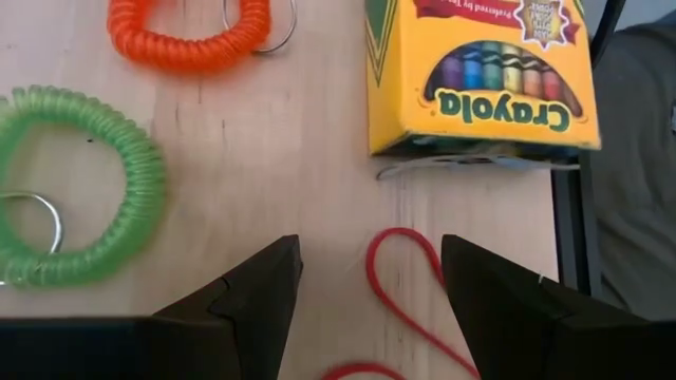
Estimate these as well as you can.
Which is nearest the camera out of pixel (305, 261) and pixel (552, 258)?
Pixel (305, 261).
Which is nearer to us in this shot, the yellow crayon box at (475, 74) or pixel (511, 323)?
Pixel (511, 323).
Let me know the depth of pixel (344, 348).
10.6 centimeters.
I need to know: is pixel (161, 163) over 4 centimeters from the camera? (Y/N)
Y.
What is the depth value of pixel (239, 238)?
10.3 centimeters.
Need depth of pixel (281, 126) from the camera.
11.1 centimeters.
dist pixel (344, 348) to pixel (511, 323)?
5.4 centimeters.
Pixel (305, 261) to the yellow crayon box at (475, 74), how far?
7.8 centimeters.
